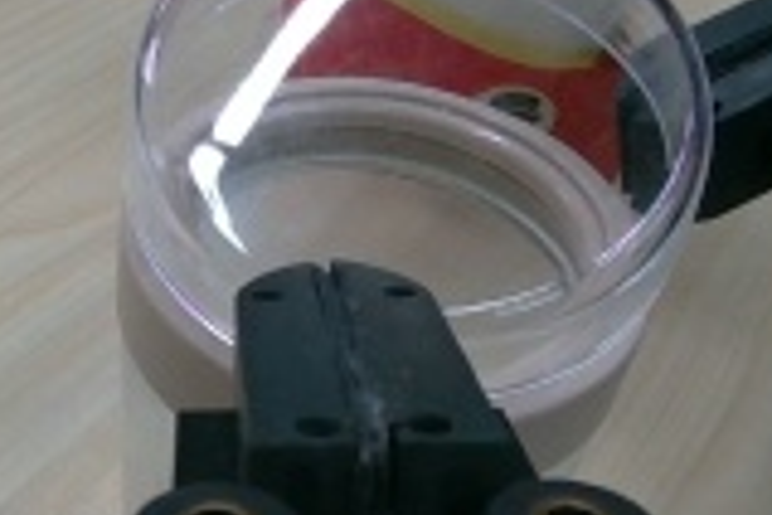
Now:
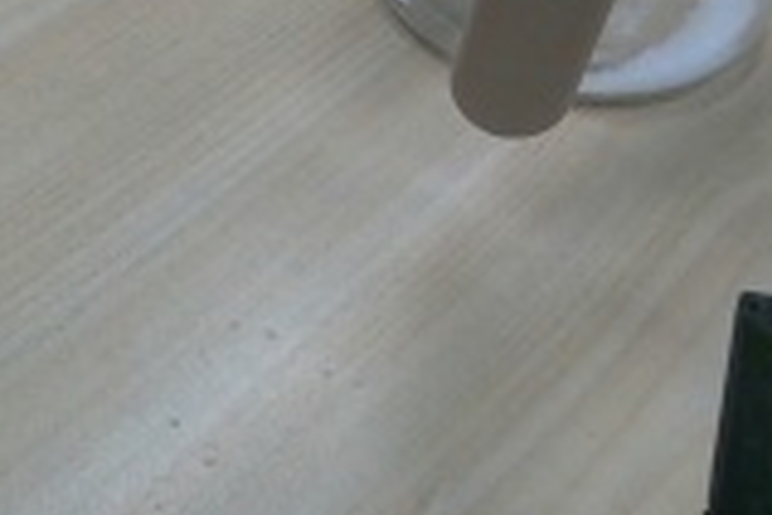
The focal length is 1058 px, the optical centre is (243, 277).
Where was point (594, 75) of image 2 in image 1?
out of view
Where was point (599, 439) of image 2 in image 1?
out of view
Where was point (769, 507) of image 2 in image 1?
on the gripper
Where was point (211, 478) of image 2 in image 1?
out of view
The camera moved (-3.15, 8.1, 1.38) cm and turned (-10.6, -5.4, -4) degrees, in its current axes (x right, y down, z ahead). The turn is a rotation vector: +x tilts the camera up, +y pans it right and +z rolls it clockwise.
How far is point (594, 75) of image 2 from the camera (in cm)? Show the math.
In image 1: out of view, so can't triangulate
Depth ≈ 18.6 cm
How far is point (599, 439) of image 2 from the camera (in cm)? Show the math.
In image 1: out of view, so can't triangulate
Depth ≈ 15.3 cm
